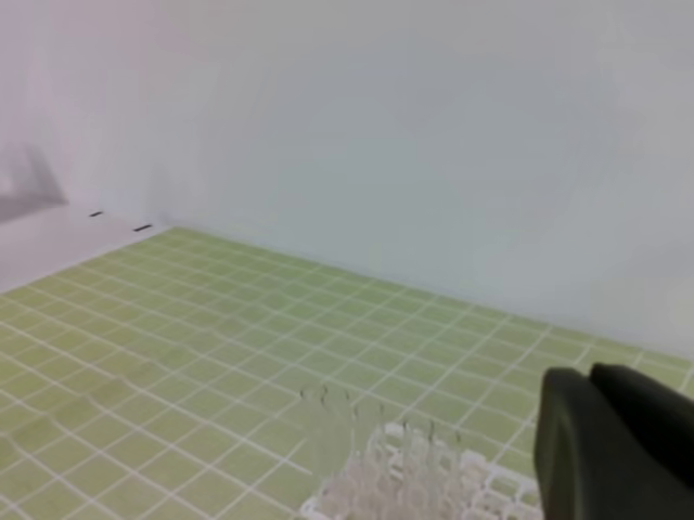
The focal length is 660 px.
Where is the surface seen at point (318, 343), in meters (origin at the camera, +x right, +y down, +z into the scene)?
(-0.019, 0.072, 0.719)

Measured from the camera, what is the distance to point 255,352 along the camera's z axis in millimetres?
710

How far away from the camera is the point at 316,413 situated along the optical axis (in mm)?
602

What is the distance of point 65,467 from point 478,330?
0.435m

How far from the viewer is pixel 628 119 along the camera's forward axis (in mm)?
619

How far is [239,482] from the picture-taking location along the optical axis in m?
0.523

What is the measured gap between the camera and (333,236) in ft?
2.983

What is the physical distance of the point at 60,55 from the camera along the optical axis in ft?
3.797

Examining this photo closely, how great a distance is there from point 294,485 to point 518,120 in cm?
43.0

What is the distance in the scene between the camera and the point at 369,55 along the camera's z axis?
0.768 metres

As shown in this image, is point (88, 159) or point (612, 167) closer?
point (612, 167)

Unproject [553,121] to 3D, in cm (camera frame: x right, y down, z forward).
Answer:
(21.9, -15.7, 66.5)

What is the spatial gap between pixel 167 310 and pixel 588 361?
1.597ft

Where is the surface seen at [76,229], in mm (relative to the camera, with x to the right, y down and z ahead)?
(-450, -85, 1153)

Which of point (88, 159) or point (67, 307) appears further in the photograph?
point (88, 159)

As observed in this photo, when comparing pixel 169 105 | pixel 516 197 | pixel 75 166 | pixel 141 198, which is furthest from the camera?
pixel 75 166

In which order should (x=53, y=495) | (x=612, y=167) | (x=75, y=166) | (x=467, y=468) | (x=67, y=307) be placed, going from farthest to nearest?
(x=75, y=166) → (x=67, y=307) → (x=612, y=167) → (x=53, y=495) → (x=467, y=468)

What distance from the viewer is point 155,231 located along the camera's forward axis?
1.100 meters

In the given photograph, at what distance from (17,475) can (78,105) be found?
2.653 feet

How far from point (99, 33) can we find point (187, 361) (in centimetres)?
64.2

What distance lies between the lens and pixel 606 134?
63.7 cm

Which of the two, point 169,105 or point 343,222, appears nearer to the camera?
point 343,222

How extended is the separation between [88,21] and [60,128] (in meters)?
0.247
